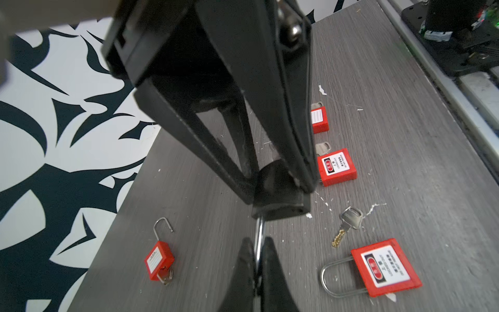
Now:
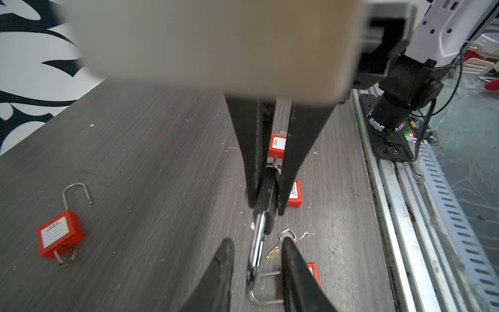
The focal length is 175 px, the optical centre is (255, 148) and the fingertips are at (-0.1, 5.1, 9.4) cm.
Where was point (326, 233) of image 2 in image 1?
[402, 198]
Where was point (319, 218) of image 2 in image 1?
[387, 183]
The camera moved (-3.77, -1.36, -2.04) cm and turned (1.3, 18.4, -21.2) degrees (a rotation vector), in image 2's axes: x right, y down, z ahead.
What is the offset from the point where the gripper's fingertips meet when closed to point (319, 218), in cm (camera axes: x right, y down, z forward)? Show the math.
In image 1: (387, 183)
Lens distortion: small
With the camera's turn undone = (387, 183) rotated by (-1.3, -18.4, 21.2) degrees = (298, 211)
Parallax in x = 298 − 319 = -21 px
Pixels from centre = 298 − 255 = 43 px
Depth = (focal length × move right − pixels from centre × move ahead) / parallax = (175 × (-3.77) − 43 × (-2.04)) / (-21) = (-659.75 − (-87.72)) / (-21) = -572.03 / (-21) = 27.2 cm
Right of the camera ≈ 9.9 cm
Down from the camera ≈ 10.2 cm
From the fingertips = (right, down, depth) − fingertips = (9.9, 10.2, 27.2) − (-0.1, 5.1, 9.4) = (10.0, 5.1, 17.8) cm
Between the fingers? no
